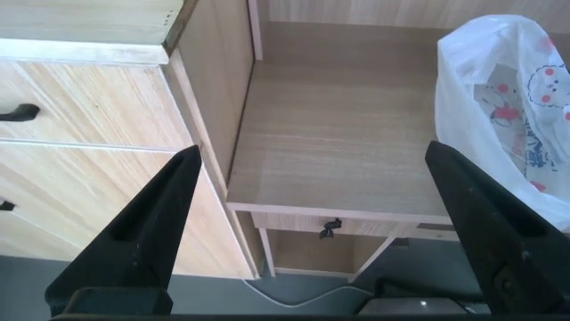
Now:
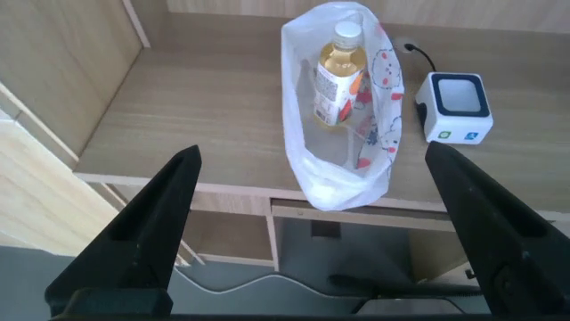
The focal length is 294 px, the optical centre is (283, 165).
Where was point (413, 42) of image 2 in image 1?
hidden
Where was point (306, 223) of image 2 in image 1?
hidden
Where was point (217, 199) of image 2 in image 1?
[361, 224]
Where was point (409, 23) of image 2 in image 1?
hidden
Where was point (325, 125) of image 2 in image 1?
hidden
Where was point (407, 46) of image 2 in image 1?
hidden
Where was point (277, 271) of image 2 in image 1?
[350, 283]
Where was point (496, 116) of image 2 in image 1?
out of view
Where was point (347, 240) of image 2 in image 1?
[416, 248]
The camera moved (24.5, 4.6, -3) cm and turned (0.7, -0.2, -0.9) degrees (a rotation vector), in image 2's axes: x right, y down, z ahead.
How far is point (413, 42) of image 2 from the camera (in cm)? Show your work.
In image 1: hidden, so can't triangulate
Estimated depth ~ 62.6 cm
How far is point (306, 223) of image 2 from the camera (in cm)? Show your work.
In image 1: hidden, so can't triangulate
Estimated depth ~ 111.6 cm
